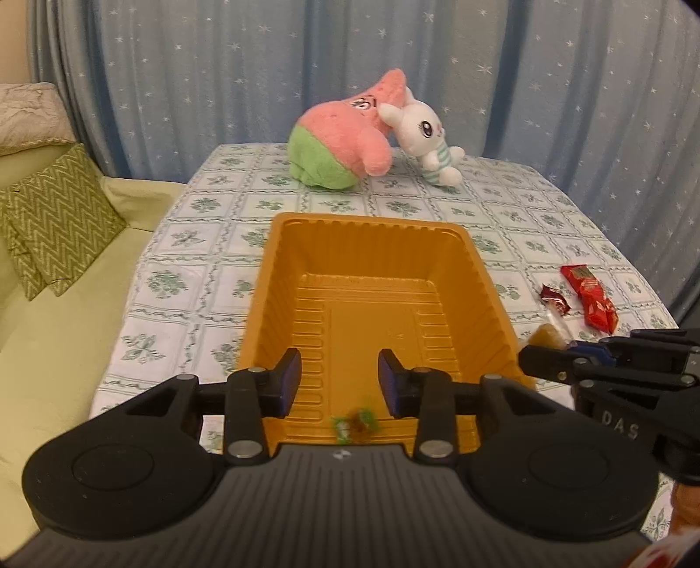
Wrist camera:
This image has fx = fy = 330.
Prompt: What's the distance to the small dark red candy at pixel [554, 299] from the camera position? Answer in millimeters. Answer in JSON.
Response: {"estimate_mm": 338}

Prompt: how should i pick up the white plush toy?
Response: grip it gently around its body, since it's soft and will squash easily.

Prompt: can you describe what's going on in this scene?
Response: a robot gripper is held over a table with a patterned cloth, with a big plastic tray in the middle and some small wrapped things around. two plush toys sit at the back in front of starry curtains. there's a pale sofa with cushions off to the left.

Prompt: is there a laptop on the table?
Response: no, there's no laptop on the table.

Prompt: What distance separates the orange tray at pixel [489, 301] from the camera? Answer in millimeters. Answer in JSON.
Response: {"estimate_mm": 263}

